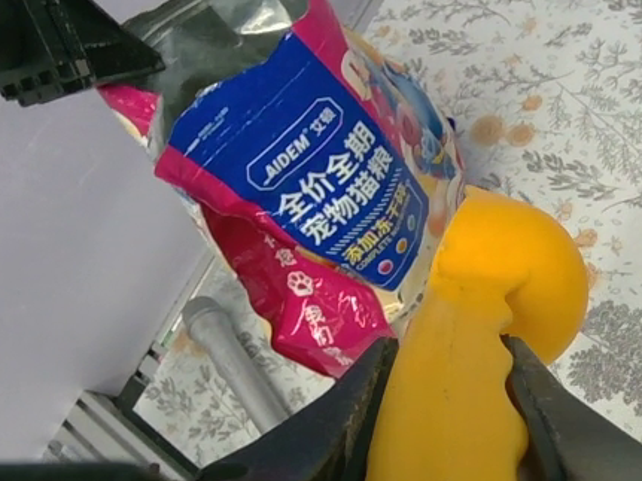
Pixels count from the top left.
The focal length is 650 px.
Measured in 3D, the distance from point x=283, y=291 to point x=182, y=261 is 40.0 centimeters.
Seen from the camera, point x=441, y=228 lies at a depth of 51.9 centimeters.
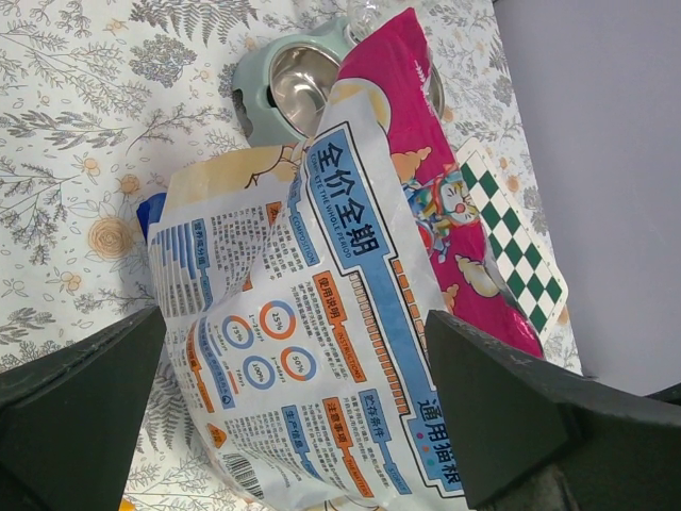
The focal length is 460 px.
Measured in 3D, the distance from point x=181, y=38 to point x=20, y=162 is 21.7 centimeters.
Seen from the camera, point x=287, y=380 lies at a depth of 29.3 centimeters.
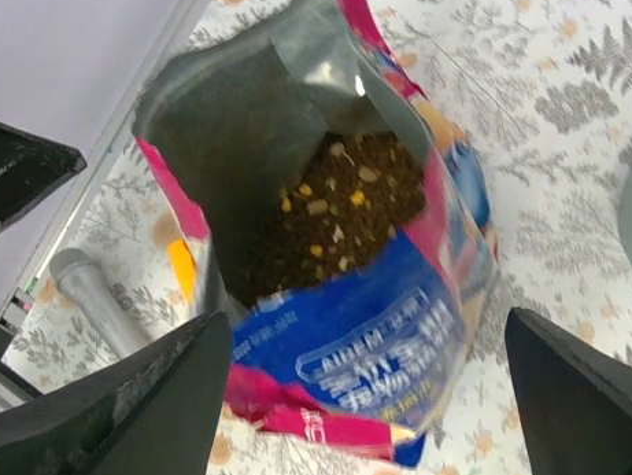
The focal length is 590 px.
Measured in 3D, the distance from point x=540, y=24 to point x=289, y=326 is 48.3 centimeters.
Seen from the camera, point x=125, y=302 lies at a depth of 67.5 centimeters.
